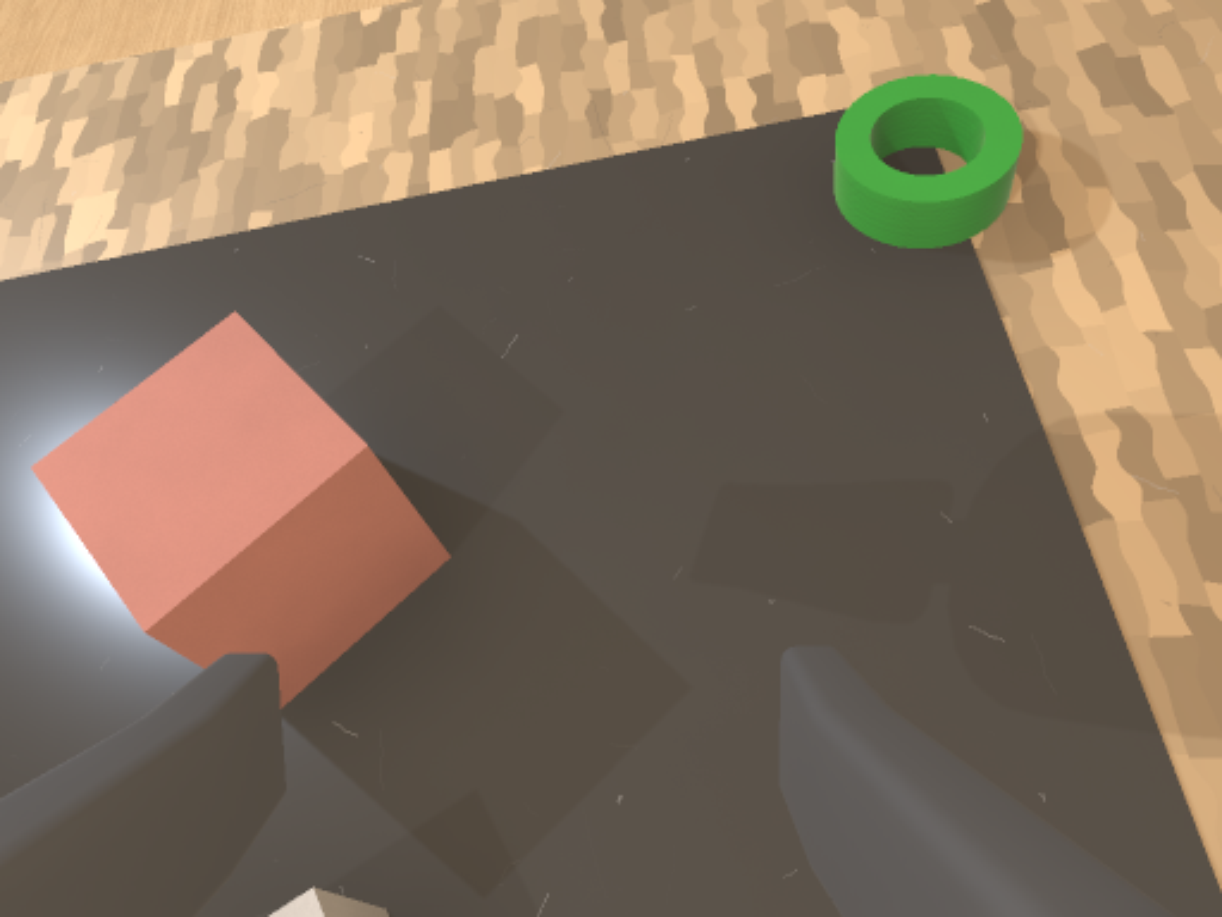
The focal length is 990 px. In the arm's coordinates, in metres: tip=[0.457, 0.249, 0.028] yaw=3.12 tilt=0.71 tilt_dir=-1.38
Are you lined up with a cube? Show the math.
Cube: pixel (239, 512)
Spot straight below the gripper: (641, 847)
Offset right in the picture ≈ -0.077 m
Offset up in the picture ≈ 0.062 m
Picture right, in the arm's axes = (cos(yaw), sin(yaw)) = (cos(3.12), sin(3.12)) = (-1.000, 0.022)
Picture up, in the arm's axes = (-sin(yaw), cos(yaw)) = (-0.022, -1.000)
Move = offset right × picture right + offset up × picture up = -0.077 × (-1.000, 0.022) + 0.062 × (-0.022, -1.000) = (0.076, -0.064) m
Target = tip + move = (0.457, 0.249) + (0.076, -0.064) = (0.533, 0.185) m
Distance to move = √(0.076² + (-0.064)²) = 0.099 m
Lined up (within 0.02 m)? 0.099 ≥ 0.02, so no
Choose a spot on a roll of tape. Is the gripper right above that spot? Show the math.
Roll of tape: pixel (934, 125)
Spot straight below the gripper: (641, 847)
Offset right in the picture ≈ 0.097 m
Offset up in the picture ≈ 0.203 m
Picture right, in the arm's axes = (cos(yaw), sin(yaw)) = (cos(3.12), sin(3.12)) = (-1.000, 0.022)
Picture up, in the arm's axes = (-sin(yaw), cos(yaw)) = (-0.022, -1.000)
Move = offset right × picture right + offset up × picture up = 0.097 × (-1.000, 0.022) + 0.203 × (-0.022, -1.000) = (-0.101, -0.201) m
Target = tip + move = (0.457, 0.249) + (-0.101, -0.201) = (0.356, 0.048) m
Distance to move = √((-0.101)² + (-0.201)²) = 0.225 m
Lined up (within 0.02 m)? 0.225 ≥ 0.02, so no
